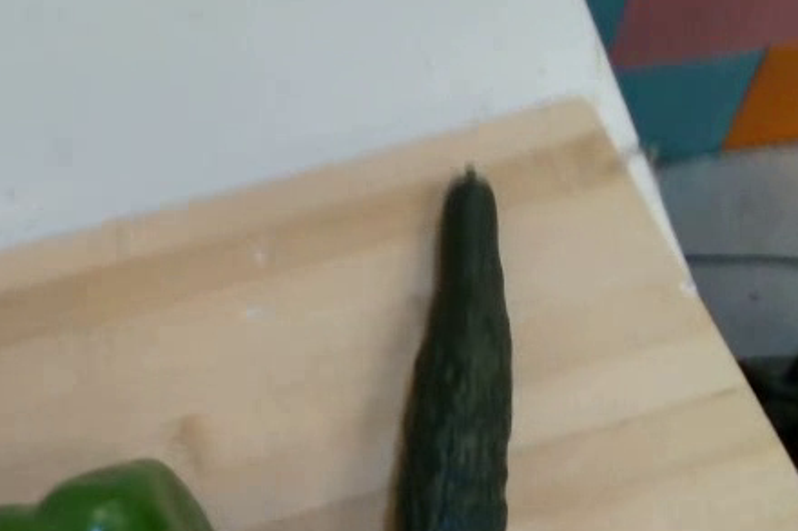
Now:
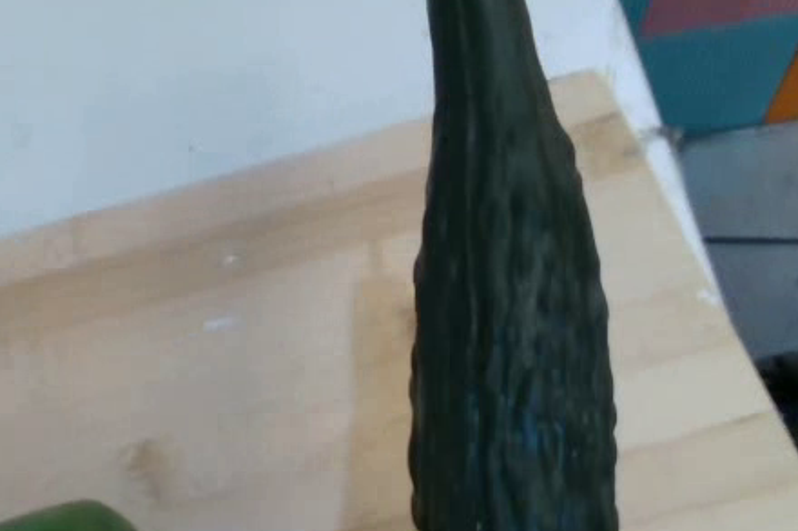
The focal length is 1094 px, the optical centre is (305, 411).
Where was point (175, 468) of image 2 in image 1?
[213, 441]
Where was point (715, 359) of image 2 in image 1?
[693, 344]
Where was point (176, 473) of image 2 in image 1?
[215, 446]
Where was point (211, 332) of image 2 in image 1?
[243, 321]
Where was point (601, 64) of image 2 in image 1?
[585, 91]
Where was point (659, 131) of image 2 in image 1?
[638, 149]
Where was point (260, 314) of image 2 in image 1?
[287, 305]
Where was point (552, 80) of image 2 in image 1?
[543, 99]
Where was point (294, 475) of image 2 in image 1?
[322, 447]
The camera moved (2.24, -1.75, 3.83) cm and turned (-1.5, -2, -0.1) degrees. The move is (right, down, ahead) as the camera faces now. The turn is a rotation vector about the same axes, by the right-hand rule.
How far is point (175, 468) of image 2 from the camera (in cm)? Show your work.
Match in image 1: (213, 441)
Lens distortion: small
With the camera's turn undone = (213, 441) rotated by (1.5, 2, 0.1) degrees = (251, 412)
Disparity in x = 251 - 175 = 76 px
Pixels from centre = 251 - 305 = -54 px
Depth = (focal length * move right - pixels from centre * move ahead) / disparity = (1094 * 2.24 - (-54) * 3.83) / 76 = (2450.56 - (-206.82)) / 76 = 2657.38 / 76 = 35.0 cm
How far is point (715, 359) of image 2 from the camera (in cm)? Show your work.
Match in image 1: (693, 344)
Lens distortion: small
With the camera's turn undone = (693, 344) rotated by (1.5, 2, 0.1) degrees = (738, 315)
Disparity in y = 315 - 359 = -44 px
Pixels from centre = 315 - 411 = -96 px
Depth = (focal length * move down - pixels from centre * move ahead) / disparity = (1094 * (-1.75) - (-96) * 3.83) / (-44) = (-1914.5 - (-367.68)) / (-44) = -1546.82 / (-44) = 35.2 cm
